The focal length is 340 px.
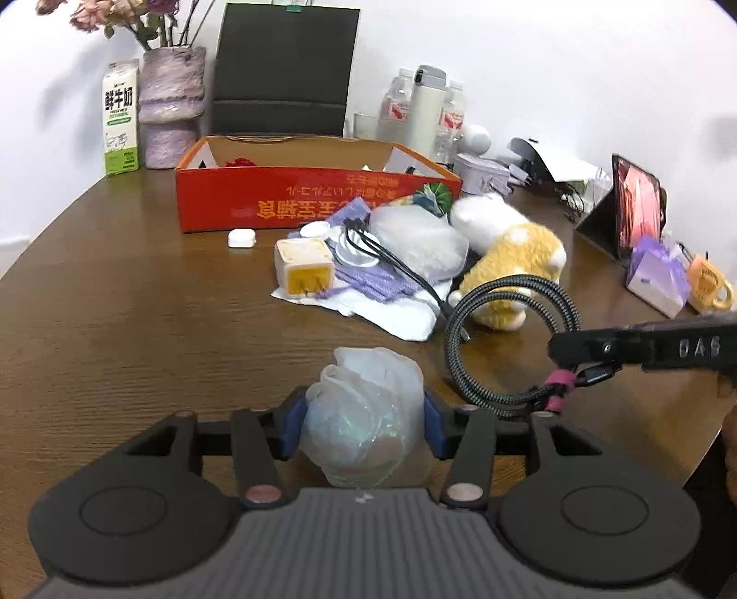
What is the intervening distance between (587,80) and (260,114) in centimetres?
92.0

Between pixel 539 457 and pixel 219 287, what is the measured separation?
25.2 centimetres

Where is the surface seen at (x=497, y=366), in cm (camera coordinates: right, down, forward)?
(9.4, 4.1, 23.1)

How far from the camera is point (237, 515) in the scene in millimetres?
53

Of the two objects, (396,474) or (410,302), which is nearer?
(396,474)

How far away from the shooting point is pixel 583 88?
2.313ft

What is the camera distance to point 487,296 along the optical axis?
0.686ft

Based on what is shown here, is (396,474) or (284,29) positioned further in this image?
(284,29)

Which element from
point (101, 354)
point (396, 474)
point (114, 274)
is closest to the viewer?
point (396, 474)

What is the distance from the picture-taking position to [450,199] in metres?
0.394

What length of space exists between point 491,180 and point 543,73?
1.474ft

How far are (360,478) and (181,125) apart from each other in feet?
2.081

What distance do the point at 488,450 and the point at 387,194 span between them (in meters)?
0.331

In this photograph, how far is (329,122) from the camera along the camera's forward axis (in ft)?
1.849

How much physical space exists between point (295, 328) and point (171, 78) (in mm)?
525

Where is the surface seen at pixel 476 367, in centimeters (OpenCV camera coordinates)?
(7.6, 4.1, 22.6)

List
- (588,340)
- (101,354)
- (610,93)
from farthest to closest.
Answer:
(610,93)
(101,354)
(588,340)

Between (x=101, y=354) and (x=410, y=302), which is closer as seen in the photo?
(x=101, y=354)

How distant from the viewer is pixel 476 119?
28.67 inches

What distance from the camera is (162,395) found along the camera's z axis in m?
0.168

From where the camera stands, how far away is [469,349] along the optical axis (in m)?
0.242

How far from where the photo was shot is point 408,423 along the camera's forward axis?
0.397ft

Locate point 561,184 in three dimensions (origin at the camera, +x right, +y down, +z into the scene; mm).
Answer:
(542, -341, 798)
